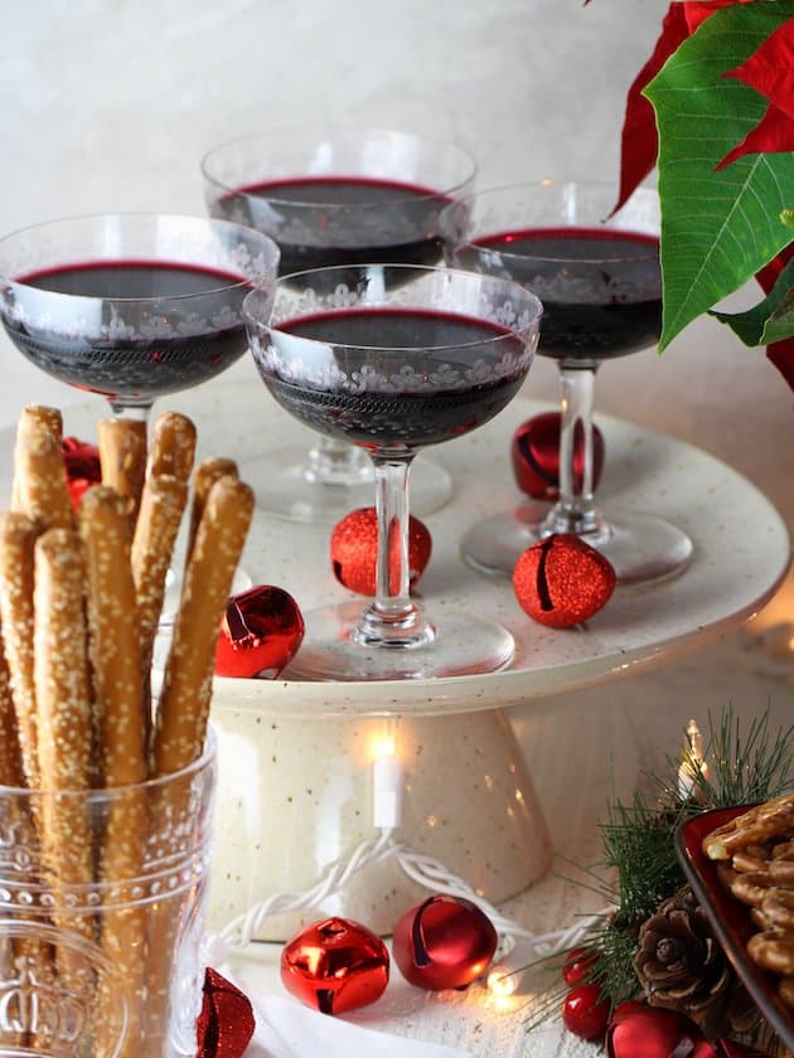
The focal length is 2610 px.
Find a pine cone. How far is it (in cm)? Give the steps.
Position in the image: (683, 962)
Endpoints: (663, 902), (710, 1037)
Apparent size = sqrt((710 - 663)^2 + (1037 - 902)^2) = 143 px
Physical size: about 4.3 cm
Depth = focal length * physical size / apparent size = 2610 * 4.3 / 143 = 78.5 cm
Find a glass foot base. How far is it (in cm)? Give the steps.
Position in the image: (396, 661)
Endpoints: (298, 651), (514, 646)
Apparent size = sqrt((514 - 298)^2 + (651 - 646)^2) = 216 px
Physical size: about 7.1 cm
Depth = focal length * physical size / apparent size = 2610 * 7.1 / 216 = 85.8 cm
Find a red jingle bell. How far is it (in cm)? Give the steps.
Position in the image: (335, 966)
Endpoints: (281, 965), (388, 966)
Apparent size = sqrt((388 - 281)^2 + (966 - 965)^2) = 107 px
Physical size: about 3.4 cm
Depth = focal length * physical size / apparent size = 2610 * 3.4 / 107 = 82.9 cm
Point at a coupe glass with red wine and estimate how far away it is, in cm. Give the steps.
Position in the image: (395, 408)
Endpoints: (391, 265), (398, 676)
Apparent size = sqrt((398 - 391)^2 + (676 - 265)^2) = 411 px
Physical size: about 13.2 cm
Depth = focal length * physical size / apparent size = 2610 * 13.2 / 411 = 83.8 cm
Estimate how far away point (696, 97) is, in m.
0.769
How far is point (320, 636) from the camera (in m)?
0.865
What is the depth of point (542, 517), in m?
0.975
